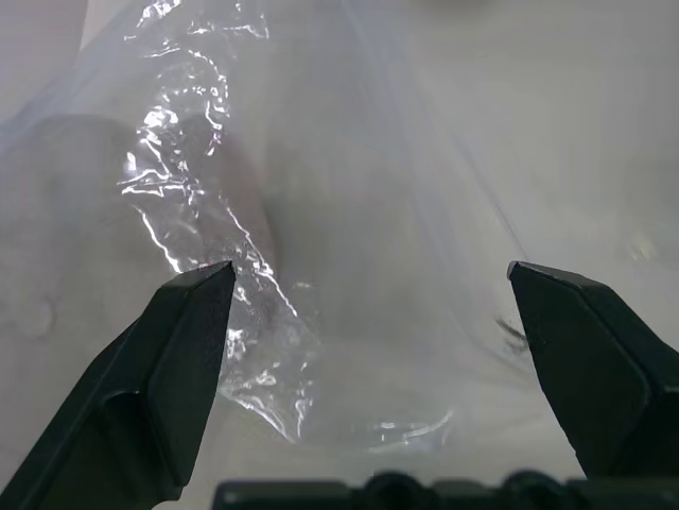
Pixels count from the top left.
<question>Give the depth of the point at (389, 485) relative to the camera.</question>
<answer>56 mm</answer>
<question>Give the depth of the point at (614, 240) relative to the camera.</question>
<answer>172 mm</answer>
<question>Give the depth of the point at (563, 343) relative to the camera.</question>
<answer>79 mm</answer>
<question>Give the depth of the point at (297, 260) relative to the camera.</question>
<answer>215 mm</answer>
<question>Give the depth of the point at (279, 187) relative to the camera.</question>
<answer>226 mm</answer>
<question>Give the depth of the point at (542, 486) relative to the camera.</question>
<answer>53 mm</answer>
